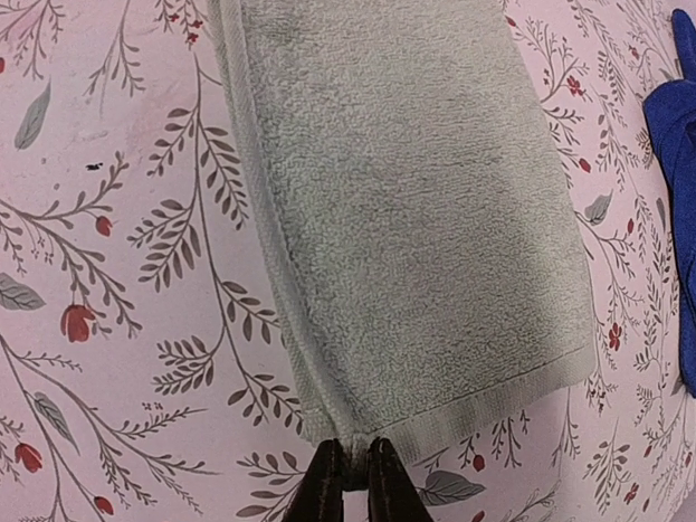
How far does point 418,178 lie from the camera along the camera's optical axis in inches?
4.95

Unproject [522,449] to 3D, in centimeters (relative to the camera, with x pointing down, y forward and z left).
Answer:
(8.5, 14.5, -7.8)

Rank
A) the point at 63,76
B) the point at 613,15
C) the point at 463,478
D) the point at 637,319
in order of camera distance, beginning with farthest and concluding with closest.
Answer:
the point at 613,15, the point at 637,319, the point at 463,478, the point at 63,76

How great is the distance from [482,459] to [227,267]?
0.126m

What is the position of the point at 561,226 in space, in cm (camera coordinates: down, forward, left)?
(-1.5, 14.8, -9.3)

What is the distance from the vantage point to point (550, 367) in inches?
5.66

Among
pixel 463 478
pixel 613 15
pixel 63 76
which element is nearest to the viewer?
pixel 63 76

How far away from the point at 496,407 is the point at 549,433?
4.6cm

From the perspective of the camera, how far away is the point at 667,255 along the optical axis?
0.190 metres

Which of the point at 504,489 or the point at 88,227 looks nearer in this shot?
the point at 88,227

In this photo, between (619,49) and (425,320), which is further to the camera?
(619,49)

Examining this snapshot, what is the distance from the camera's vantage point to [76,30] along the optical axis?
0.100 metres

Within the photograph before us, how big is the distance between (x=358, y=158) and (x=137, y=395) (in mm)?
105

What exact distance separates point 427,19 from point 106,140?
0.130 meters

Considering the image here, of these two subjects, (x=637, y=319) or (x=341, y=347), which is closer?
(x=341, y=347)

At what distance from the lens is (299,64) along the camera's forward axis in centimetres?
11.7

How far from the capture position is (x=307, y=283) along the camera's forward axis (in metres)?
0.115

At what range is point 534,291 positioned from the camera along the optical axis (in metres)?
0.139

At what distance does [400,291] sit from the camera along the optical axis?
12.3cm

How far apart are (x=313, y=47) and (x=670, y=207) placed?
0.821ft

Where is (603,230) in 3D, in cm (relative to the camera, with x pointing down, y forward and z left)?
(-1.6, 16.7, -13.3)

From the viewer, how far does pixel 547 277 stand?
0.466ft

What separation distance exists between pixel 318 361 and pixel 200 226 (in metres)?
0.056
